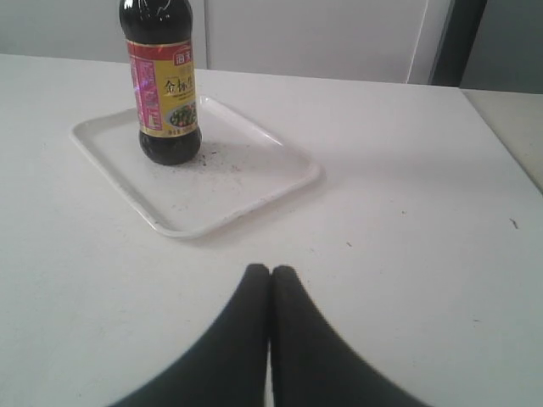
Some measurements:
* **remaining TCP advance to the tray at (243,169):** 33.5 cm
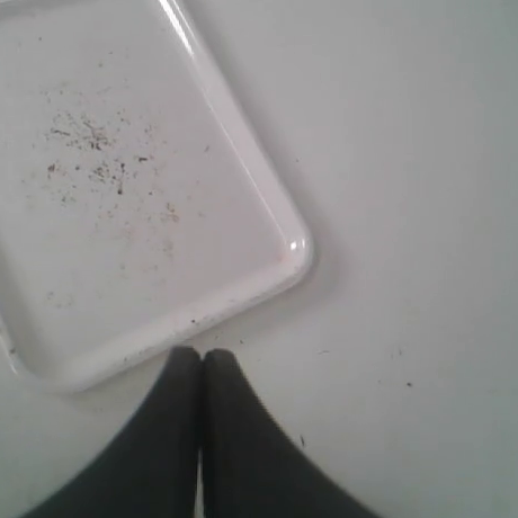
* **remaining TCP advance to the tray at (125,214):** 22.6 cm
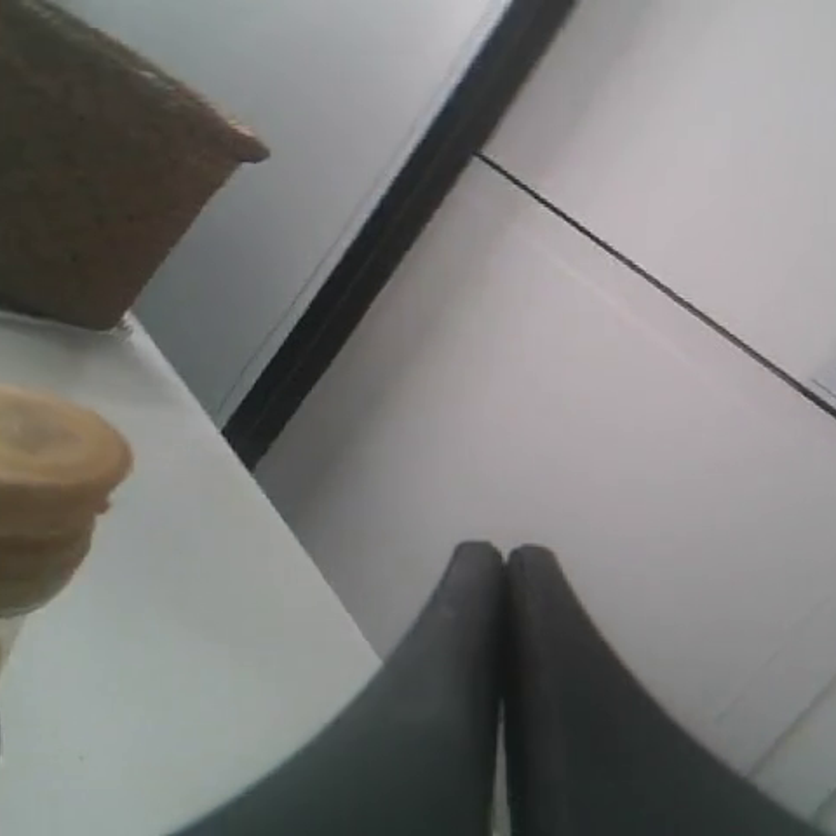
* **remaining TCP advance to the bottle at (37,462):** 3.9 cm
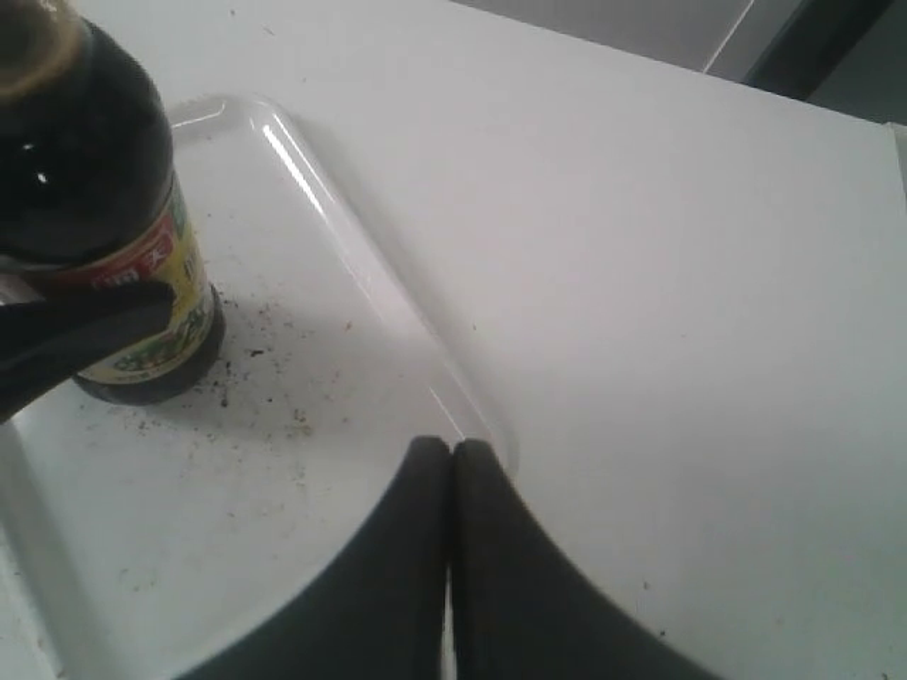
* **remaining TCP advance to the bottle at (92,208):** 7.9 cm
